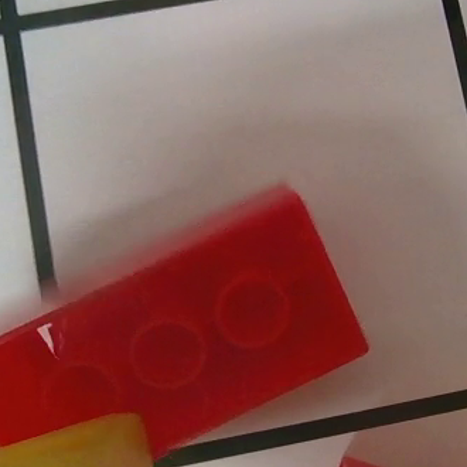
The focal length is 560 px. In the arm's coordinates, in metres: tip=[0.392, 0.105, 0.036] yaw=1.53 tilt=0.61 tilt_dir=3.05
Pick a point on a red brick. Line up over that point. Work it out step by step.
Red brick: at (166, 341)
Where the gripper would land: (321, 412)
Gap right in the picture ≈ -0.027 m
Gap up in the picture ≈ 0.016 m
Picture right, in the arm's axes = (cos(yaw), sin(yaw)) = (cos(1.53), sin(1.53)) = (0.041, 0.999)
Picture up, in the arm's axes = (-sin(yaw), cos(yaw)) = (-0.999, 0.041)
Move = gap right × picture right + gap up × picture up = -0.027 × (0.041, 0.999) + 0.016 × (-0.999, 0.041) = (-0.017, -0.026) m
Target = tip + move = (0.392, 0.105) + (-0.017, -0.026) = (0.375, 0.079) m
Distance to move = √((-0.017)² + (-0.026)²) = 0.031 m
Lined up to begin with (within 0.02 m)? 0.031 ≥ 0.02, so no
